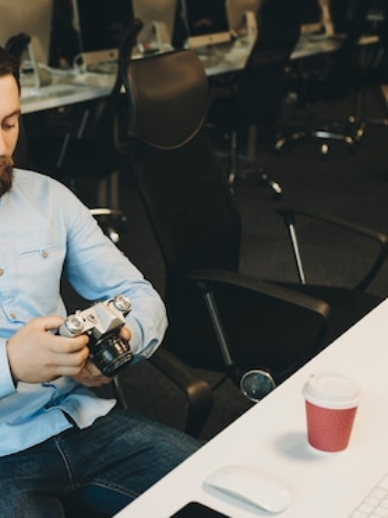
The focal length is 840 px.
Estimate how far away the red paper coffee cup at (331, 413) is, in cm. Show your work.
Opposite edges: (331, 373), (331, 453)
Real size ≈ 10.8 cm
Size in the image = 453 - 373 = 80 px
Depth = focal length · real size / size in the image = 840 · 10.8 / 80 = 113.4 cm
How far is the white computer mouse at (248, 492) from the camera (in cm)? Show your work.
Opposite edges: (214, 471), (289, 505)
Real size ≈ 10.4 cm
Size in the image = √((289 - 214)² + (505 - 471)²) = 82 px
Depth = focal length · real size / size in the image = 840 · 10.4 / 82 = 106.5 cm
